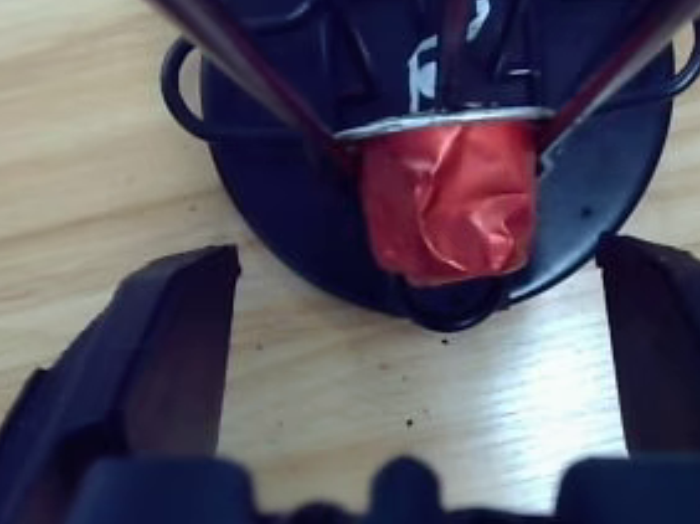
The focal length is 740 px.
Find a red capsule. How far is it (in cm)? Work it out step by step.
Pixel: (448, 202)
Opposite edges: (444, 117), (459, 283)
Apparent span = √((459 − 444)² + (283 − 117)²) = 167 px
Actual span ≈ 2.8 cm
Depth = focal length × actual span / apparent span = 740 × 2.8 / 167 = 12.4 cm
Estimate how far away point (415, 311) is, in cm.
17.5
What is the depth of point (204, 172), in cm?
18.1
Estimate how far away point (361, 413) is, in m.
0.183
